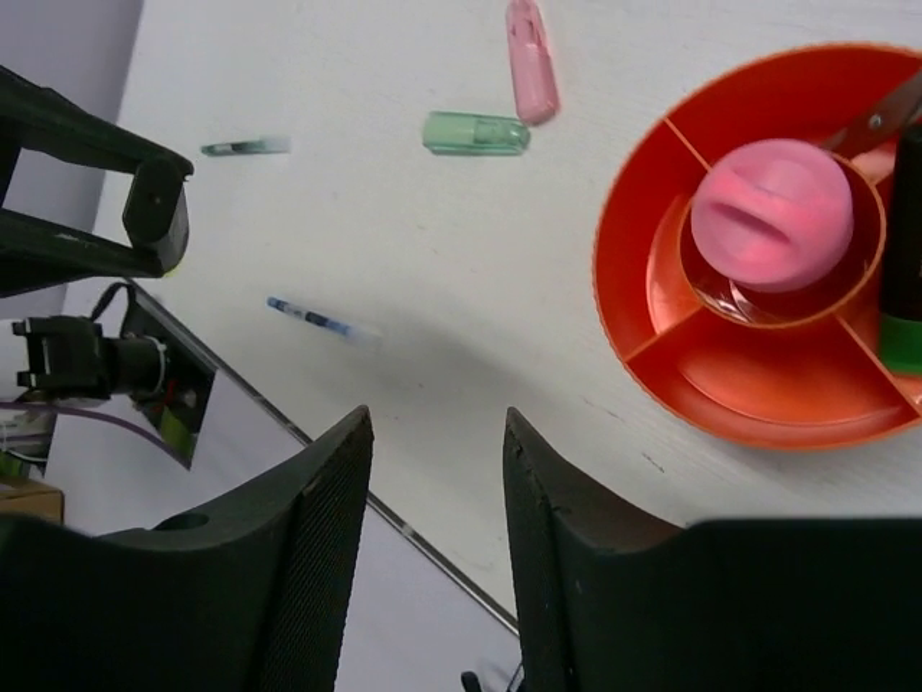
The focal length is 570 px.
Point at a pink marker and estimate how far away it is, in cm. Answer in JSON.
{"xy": [529, 58], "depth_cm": 36.8}
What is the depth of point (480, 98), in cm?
40.2
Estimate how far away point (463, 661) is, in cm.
40.1
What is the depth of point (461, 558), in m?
0.405
